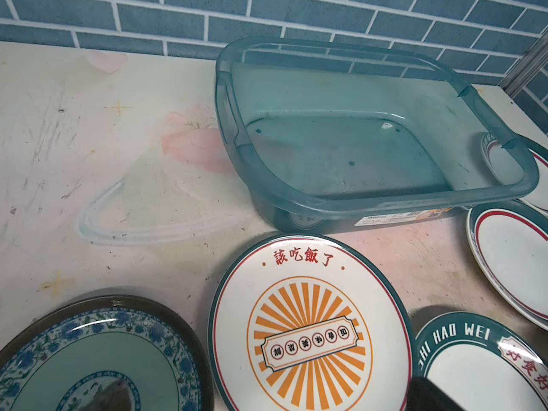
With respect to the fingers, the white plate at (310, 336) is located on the right.
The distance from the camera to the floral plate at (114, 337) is 224 mm.
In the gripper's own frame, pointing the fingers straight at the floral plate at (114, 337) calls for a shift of 123 mm left and 90 mm down.
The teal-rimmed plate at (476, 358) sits 284 mm from the gripper's fingertips.
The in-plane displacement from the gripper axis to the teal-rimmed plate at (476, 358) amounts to 204 mm right and 150 mm down.
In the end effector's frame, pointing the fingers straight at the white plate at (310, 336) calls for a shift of 37 mm right and 115 mm down.
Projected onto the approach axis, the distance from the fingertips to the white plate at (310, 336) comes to 123 mm.
